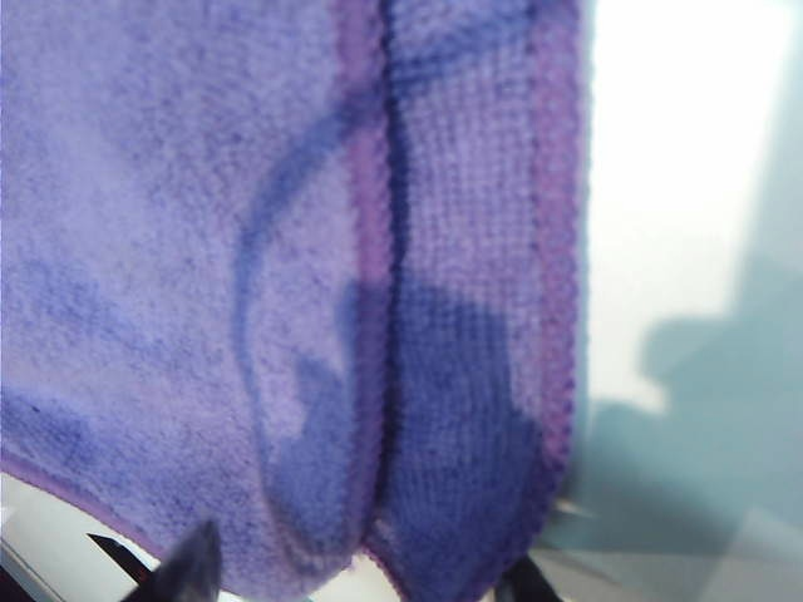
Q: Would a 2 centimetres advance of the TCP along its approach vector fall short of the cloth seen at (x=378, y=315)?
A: no
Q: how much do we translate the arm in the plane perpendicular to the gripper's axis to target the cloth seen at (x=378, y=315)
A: 0.4 centimetres to the right and 3.6 centimetres up in the end effector's frame.
